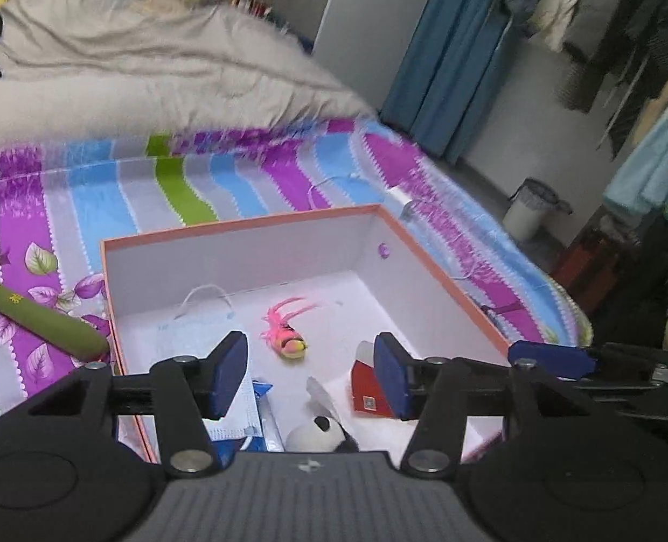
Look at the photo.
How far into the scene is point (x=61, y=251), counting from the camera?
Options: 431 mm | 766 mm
431 mm

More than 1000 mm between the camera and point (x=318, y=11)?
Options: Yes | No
Yes

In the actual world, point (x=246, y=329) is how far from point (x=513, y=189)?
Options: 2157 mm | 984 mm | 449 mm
2157 mm

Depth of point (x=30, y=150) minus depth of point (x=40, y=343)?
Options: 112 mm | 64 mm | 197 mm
112 mm

